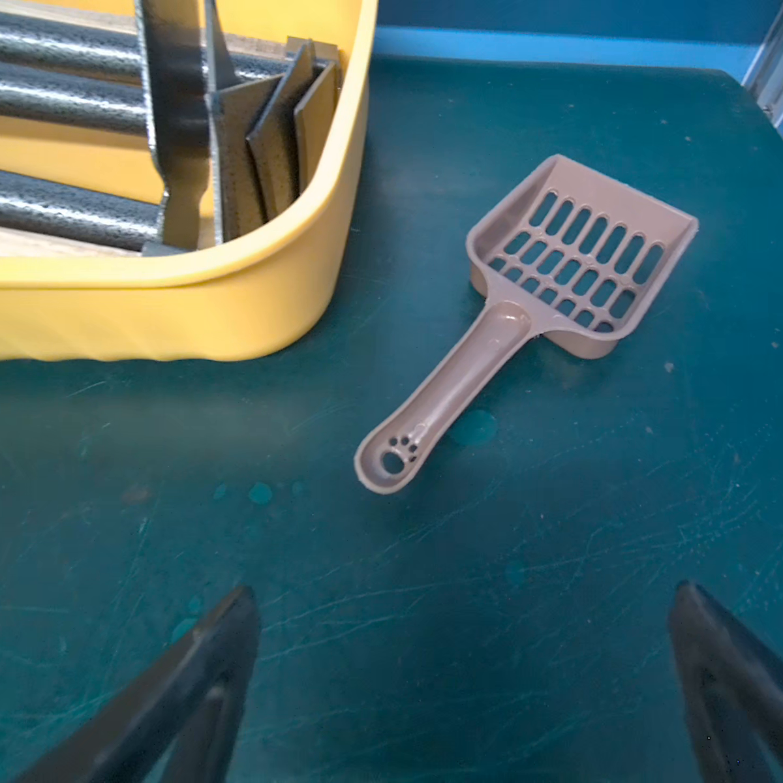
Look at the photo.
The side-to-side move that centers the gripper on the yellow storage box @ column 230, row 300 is 3 inches left.
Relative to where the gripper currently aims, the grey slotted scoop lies 3 inches right and 2 inches up.
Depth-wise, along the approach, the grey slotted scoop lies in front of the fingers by 7 inches.
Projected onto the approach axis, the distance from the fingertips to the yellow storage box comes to 3 inches.
